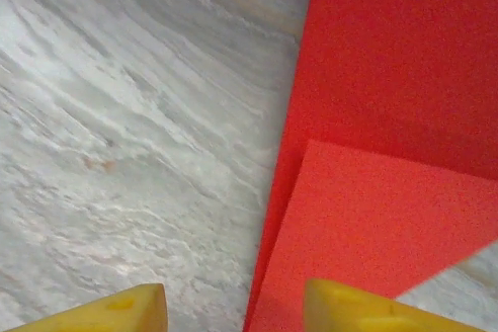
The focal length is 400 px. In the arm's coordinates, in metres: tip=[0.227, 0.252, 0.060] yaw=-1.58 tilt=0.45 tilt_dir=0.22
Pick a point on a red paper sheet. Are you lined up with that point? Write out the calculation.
Red paper sheet: pixel (426, 64)
Spot straight below the gripper: (248, 251)
Error right in the picture ≈ 0.060 m
Error up in the picture ≈ 0.064 m
Picture right, in the arm's axes = (cos(yaw), sin(yaw)) = (cos(-1.58), sin(-1.58)) = (-0.009, -1.000)
Picture up, in the arm's axes = (-sin(yaw), cos(yaw)) = (1.000, -0.009)
Move = error right × picture right + error up × picture up = 0.060 × (-0.009, -1.000) + 0.064 × (1.000, -0.009) = (0.063, -0.061) m
Target = tip + move = (0.227, 0.252) + (0.063, -0.061) = (0.290, 0.191) m
Distance to move = √(0.063² + (-0.061)²) = 0.088 m
Lined up (within 0.02 m)? 0.088 ≥ 0.02, so no
